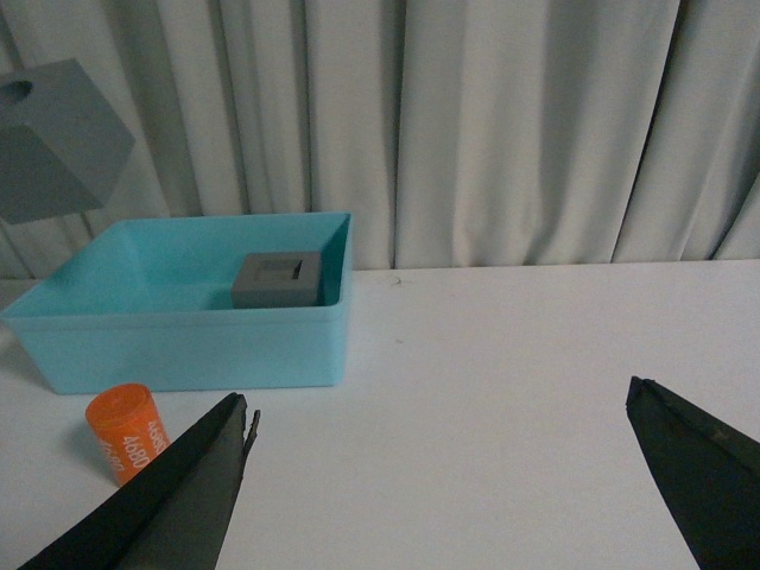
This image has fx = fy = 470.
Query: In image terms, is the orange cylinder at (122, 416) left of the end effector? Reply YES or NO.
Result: YES.
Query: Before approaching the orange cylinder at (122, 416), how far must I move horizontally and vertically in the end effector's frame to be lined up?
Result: Left 0.200 m, down 0.185 m.
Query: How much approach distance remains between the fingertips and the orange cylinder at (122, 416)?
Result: 0.178 m.
